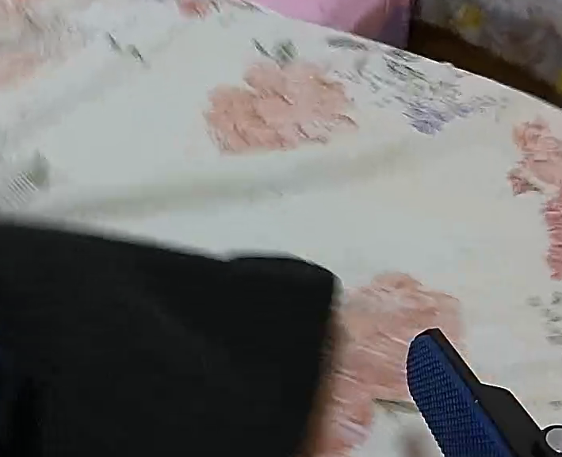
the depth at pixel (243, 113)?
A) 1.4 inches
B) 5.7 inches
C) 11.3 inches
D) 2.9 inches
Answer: C
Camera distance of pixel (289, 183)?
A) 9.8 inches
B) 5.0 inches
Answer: A
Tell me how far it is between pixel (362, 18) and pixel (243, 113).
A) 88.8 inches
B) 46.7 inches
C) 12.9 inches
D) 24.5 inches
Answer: D
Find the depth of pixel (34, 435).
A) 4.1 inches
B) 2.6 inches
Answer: A
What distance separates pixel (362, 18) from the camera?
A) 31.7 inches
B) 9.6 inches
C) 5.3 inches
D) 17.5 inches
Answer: A
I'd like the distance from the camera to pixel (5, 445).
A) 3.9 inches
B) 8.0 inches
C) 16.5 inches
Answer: A
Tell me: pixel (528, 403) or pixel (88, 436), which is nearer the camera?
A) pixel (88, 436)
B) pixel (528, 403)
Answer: A
